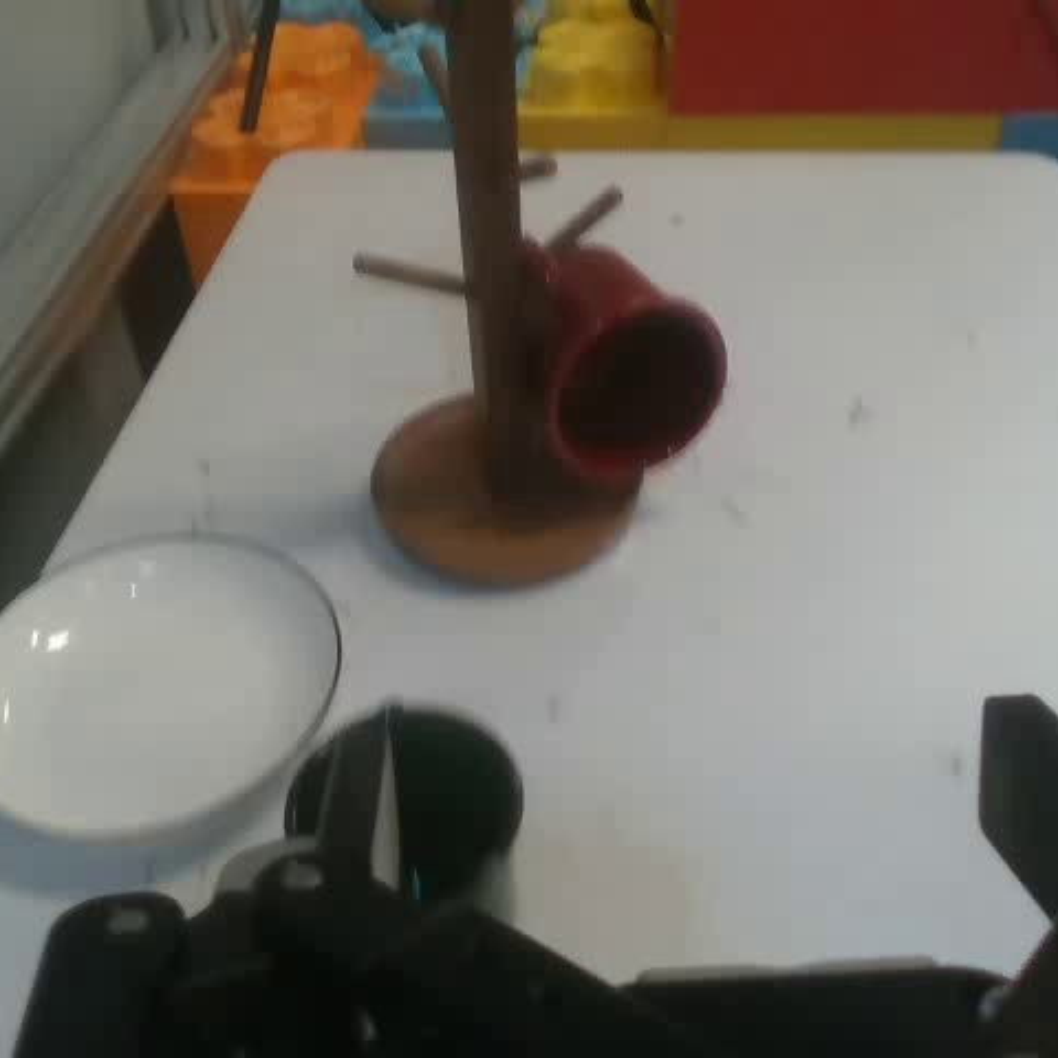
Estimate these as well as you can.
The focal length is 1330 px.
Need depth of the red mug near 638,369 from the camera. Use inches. 28.8 inches or so.
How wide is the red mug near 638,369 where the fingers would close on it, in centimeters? About 9.0 centimeters across.
